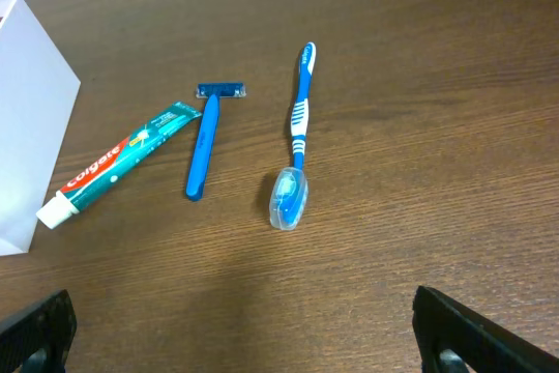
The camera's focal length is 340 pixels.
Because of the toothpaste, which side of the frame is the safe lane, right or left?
right
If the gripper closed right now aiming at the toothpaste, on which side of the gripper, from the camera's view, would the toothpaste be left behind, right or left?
left
